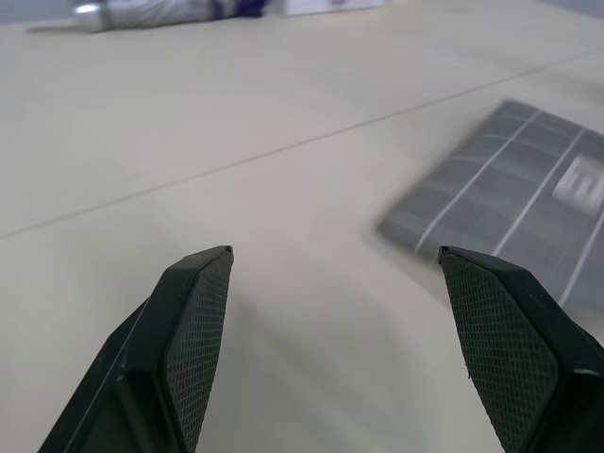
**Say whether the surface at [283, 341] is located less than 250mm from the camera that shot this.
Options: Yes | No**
Yes

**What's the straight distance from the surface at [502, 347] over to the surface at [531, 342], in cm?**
0.9cm.

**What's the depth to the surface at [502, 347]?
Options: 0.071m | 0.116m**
0.071m

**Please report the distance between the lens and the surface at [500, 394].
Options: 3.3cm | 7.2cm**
7.2cm

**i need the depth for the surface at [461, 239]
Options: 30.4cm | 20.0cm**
20.0cm

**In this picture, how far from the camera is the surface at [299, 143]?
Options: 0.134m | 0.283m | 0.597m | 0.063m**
0.283m

